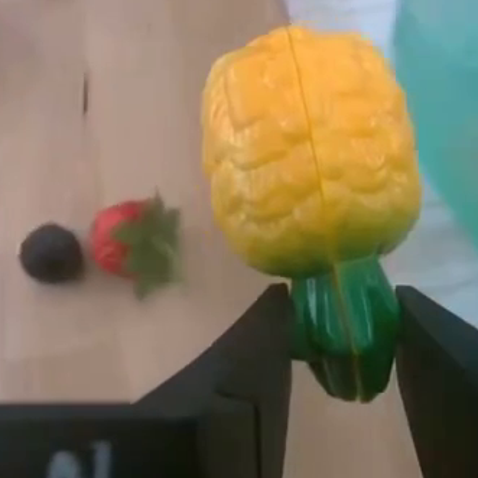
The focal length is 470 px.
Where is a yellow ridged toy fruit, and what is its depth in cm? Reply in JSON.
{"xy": [311, 169], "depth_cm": 9.1}
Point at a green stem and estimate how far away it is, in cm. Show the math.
Pixel: (347, 331)
Opposite edges: (344, 262), (348, 399)
Size in the image = sqrt((348 - 344)^2 + (399 - 262)^2) = 137 px
True size: about 3.0 cm
Depth = focal length * true size / size in the image = 470 * 3.0 / 137 = 10.3 cm
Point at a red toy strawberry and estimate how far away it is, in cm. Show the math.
Pixel: (135, 227)
Opposite edges: (90, 245), (176, 245)
Size in the image = 176 - 90 = 86 px
True size: about 3.3 cm
Depth = focal length * true size / size in the image = 470 * 3.3 / 86 = 18.0 cm
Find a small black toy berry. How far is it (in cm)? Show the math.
Pixel: (51, 249)
Opposite edges: (41, 225), (60, 283)
Size in the image = sqrt((60 - 41)^2 + (283 - 225)^2) = 61 px
True size: about 2.5 cm
Depth = focal length * true size / size in the image = 470 * 2.5 / 61 = 19.3 cm
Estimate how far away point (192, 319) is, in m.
0.192
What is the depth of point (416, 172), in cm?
9.8
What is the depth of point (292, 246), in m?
0.094
